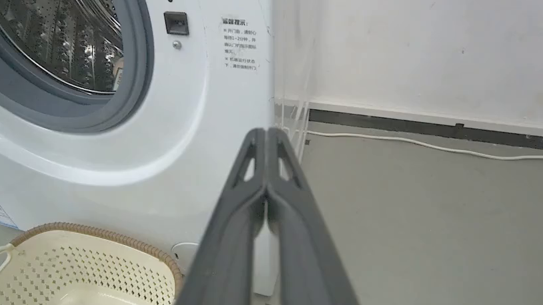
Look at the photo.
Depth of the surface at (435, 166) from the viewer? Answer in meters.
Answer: 0.828 m
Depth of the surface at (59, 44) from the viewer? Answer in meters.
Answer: 0.509 m
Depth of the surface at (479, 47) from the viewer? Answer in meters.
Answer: 0.725 m
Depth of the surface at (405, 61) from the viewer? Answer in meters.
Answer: 0.782 m
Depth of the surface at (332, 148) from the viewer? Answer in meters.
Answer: 0.885 m
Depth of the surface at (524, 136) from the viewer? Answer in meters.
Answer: 0.832 m
